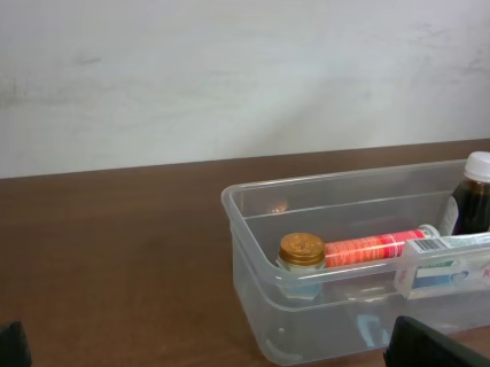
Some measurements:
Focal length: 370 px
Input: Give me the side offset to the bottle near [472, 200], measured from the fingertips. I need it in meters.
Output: 0.250m right or so.
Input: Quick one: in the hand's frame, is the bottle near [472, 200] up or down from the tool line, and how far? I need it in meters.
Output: Go 0.078m down.
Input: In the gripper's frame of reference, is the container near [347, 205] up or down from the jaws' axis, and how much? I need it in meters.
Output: It's 0.086m down in the gripper's frame.
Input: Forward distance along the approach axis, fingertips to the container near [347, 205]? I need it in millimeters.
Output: Still 257mm.
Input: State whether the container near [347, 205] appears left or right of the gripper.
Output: I'd say right.
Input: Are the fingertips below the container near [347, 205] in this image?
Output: Yes.
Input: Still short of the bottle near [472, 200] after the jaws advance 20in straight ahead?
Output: no
